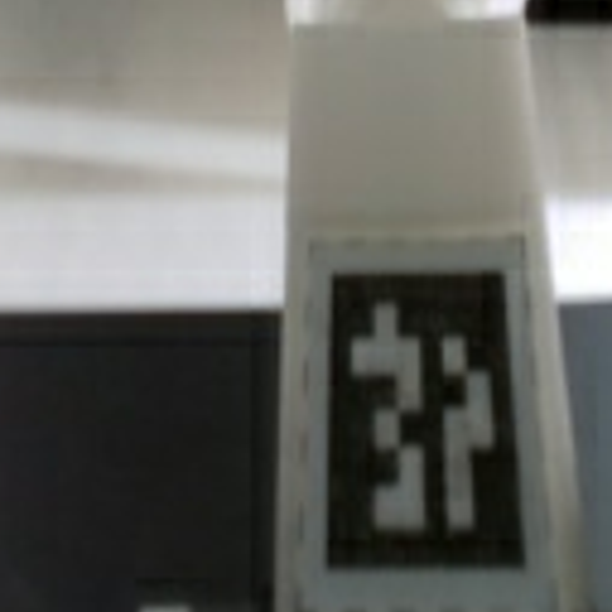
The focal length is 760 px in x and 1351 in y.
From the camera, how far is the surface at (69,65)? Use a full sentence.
From the lens, the surface at (69,65) is about 15.5 centimeters away.
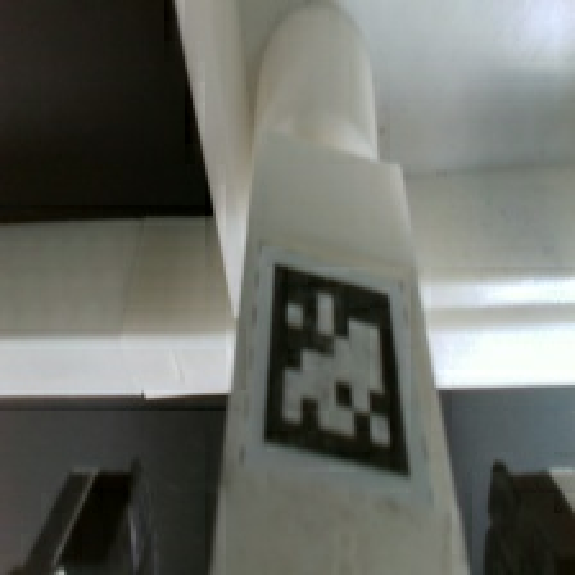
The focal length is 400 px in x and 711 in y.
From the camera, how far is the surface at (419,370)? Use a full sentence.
From the lens, the surface at (419,370) is about 6.4 centimeters away.
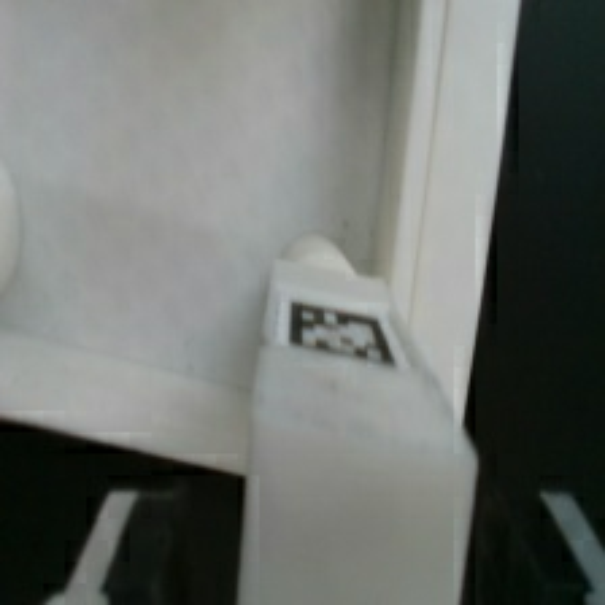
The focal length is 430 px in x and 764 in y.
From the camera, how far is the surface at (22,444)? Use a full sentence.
From the lens, the surface at (22,444) is about 15.2 centimeters away.
